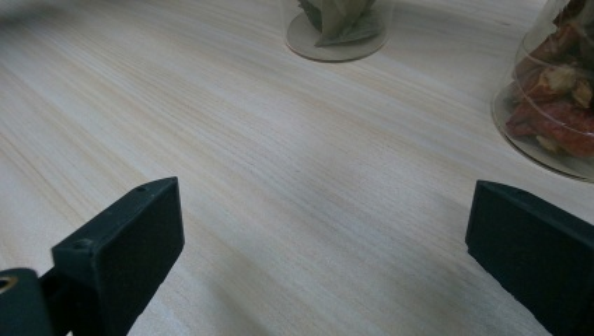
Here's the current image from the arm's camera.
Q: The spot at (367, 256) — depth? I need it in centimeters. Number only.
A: 10.8
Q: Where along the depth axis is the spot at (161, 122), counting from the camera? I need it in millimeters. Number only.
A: 155
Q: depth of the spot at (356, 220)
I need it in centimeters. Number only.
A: 11.6
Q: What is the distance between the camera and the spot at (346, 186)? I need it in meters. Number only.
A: 0.125
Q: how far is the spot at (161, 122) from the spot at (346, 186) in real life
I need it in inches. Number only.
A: 3.9
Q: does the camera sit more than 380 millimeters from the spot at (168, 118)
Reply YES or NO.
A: NO
